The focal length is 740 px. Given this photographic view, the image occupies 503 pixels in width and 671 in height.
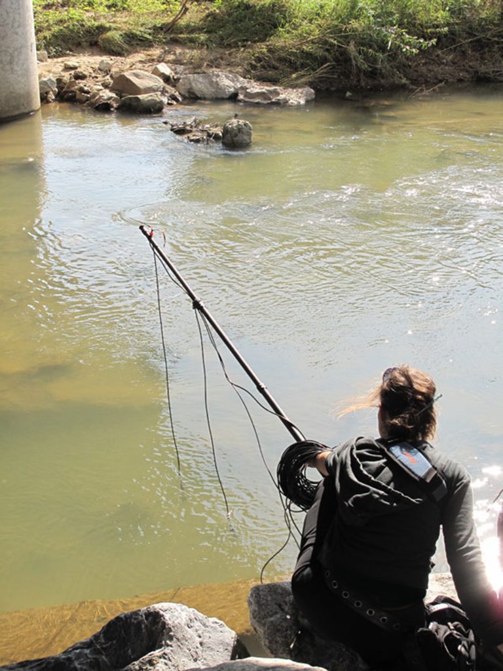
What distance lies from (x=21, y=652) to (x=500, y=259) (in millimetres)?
5791

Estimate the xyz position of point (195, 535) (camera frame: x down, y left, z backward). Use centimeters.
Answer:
(104, 29, -384)

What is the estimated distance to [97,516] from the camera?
3914 mm

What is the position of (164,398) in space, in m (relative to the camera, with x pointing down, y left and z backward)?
(0.42, 0.58, -4.91)

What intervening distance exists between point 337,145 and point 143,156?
3003 mm

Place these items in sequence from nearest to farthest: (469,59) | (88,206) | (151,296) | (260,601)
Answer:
(260,601)
(151,296)
(88,206)
(469,59)

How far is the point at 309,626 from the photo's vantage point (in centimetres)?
255

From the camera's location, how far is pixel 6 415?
4688 millimetres

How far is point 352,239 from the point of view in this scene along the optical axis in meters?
7.75

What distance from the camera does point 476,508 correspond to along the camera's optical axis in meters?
3.93

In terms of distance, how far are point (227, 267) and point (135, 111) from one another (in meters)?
7.67

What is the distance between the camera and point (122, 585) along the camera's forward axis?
3521 millimetres

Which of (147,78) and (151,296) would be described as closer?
(151,296)

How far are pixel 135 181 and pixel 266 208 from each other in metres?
2.00

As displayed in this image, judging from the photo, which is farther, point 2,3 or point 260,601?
point 2,3

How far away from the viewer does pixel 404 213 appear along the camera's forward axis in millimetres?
8531

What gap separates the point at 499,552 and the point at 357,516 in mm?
465

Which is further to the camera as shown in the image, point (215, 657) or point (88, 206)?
point (88, 206)

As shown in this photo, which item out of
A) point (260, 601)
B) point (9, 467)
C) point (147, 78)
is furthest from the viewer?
point (147, 78)

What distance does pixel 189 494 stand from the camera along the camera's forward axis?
13.4ft

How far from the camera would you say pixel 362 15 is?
16031mm

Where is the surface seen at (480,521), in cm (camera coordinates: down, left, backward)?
(96, -118, -381)

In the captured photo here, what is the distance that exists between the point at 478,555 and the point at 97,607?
1.92 meters
